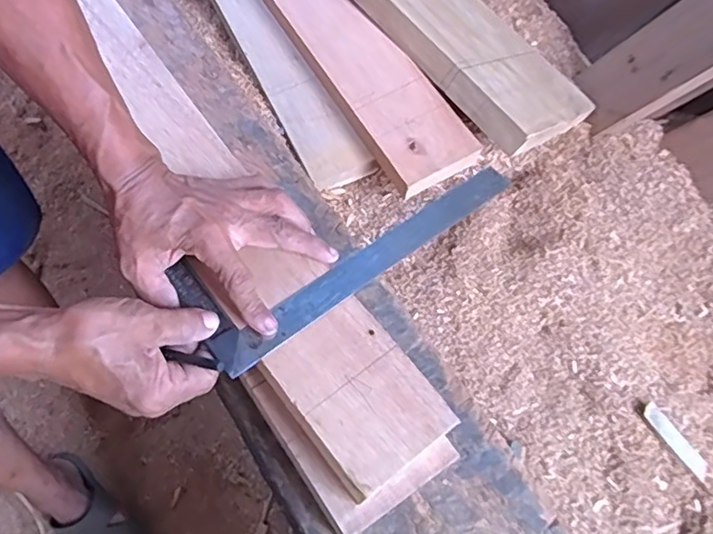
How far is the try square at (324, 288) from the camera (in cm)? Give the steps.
Opposite edges: (174, 284), (510, 182)
Actual size ≈ 28.8 cm
Size in pixels = √((510 − 174)² + (284 − 182)²) = 351 px
Focal length ≈ 580 px
Depth = focal length × actual size ÷ size in pixels = 580 × 28.8 ÷ 351 = 47.6 cm
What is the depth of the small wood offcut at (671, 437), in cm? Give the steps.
Opposite edges: (645, 406), (707, 475)
Actual size ≈ 10.8 cm
Size in pixels = √((707 − 645)² + (475 − 406)²) = 93 px
Depth = focal length × actual size ÷ size in pixels = 580 × 10.8 ÷ 93 = 67.4 cm
